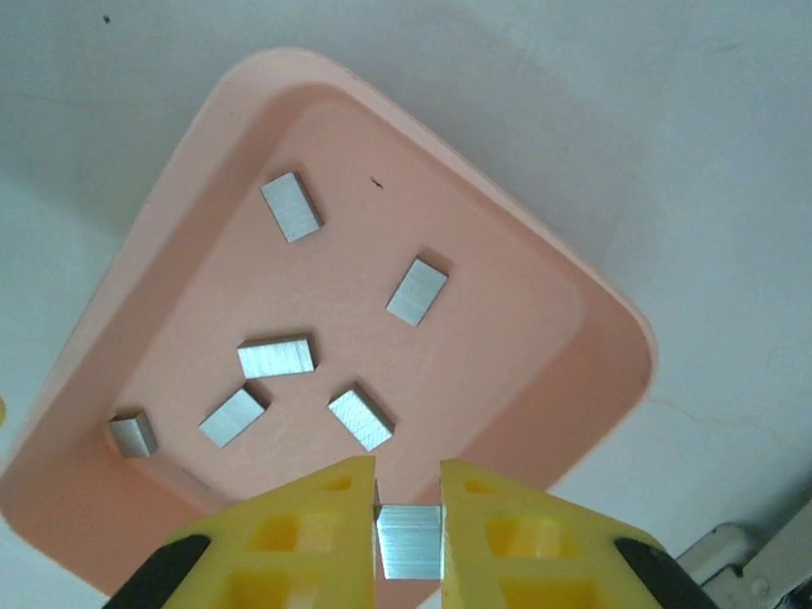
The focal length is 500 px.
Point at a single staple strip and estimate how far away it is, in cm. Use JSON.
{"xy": [409, 543], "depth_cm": 9.1}
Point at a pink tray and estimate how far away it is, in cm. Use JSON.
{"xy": [609, 355], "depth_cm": 14.4}
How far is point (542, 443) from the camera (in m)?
0.15
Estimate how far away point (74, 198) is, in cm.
17.1
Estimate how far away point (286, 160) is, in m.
0.16
